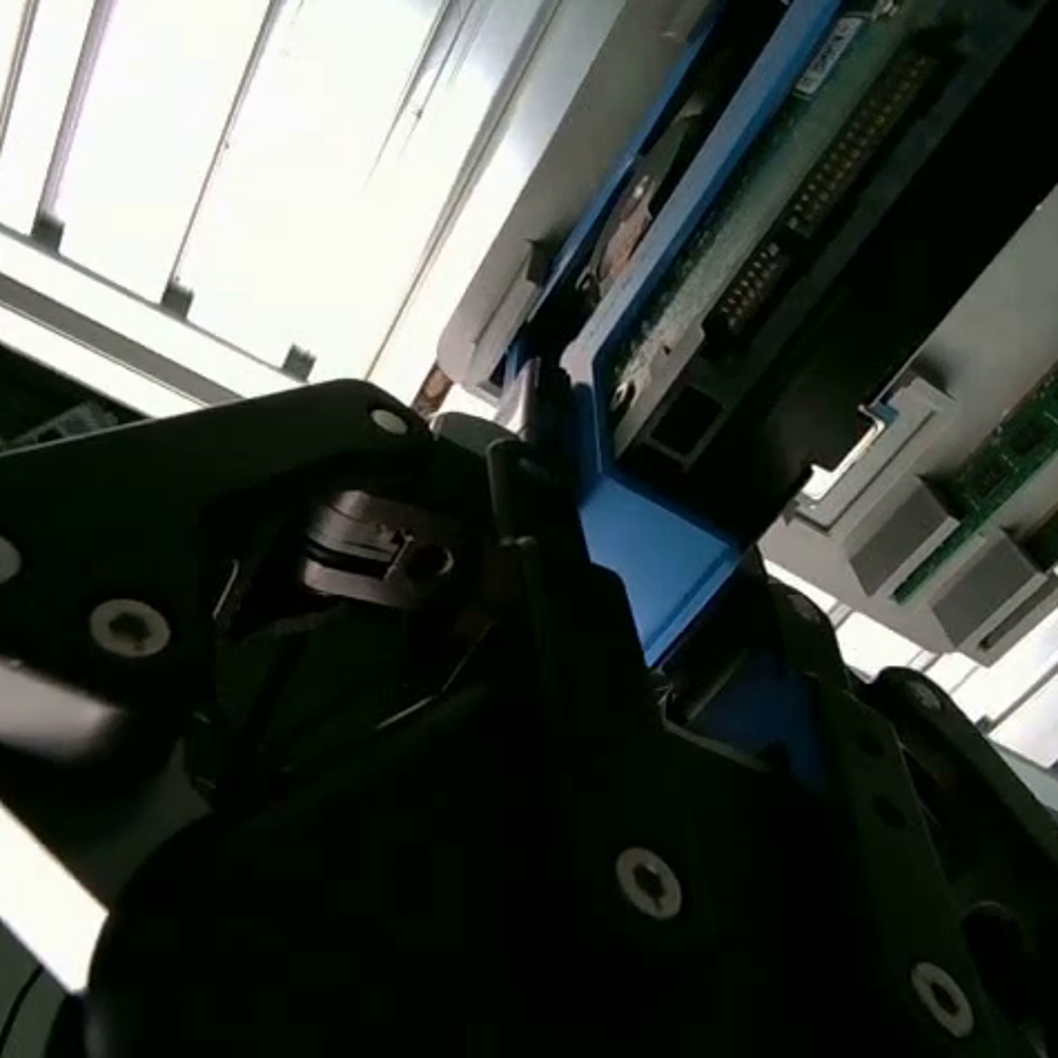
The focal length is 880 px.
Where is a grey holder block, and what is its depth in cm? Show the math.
Position in the image: (889, 546)
Edge pixels: (857, 577), (936, 498)
Size in the image = sqrt((936 - 857)^2 + (577 - 498)^2) = 112 px
Actual size: about 3.4 cm
Distance from the camera = focal length * actual size / size in the image = 880 * 3.4 / 112 = 26.7 cm
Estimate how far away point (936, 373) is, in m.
0.252
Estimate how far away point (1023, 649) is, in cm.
31.0
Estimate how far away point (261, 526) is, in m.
0.093
